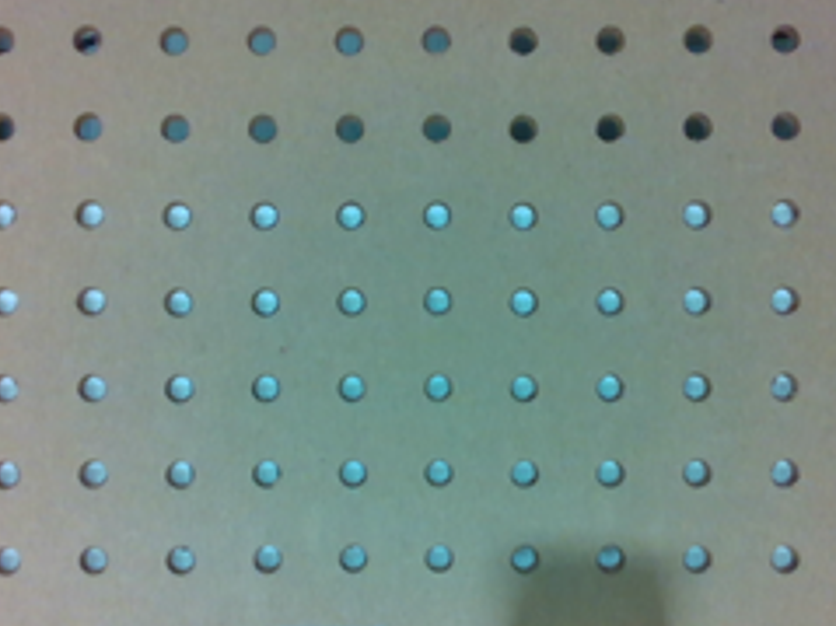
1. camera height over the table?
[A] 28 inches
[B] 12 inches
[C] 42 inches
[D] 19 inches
[B]
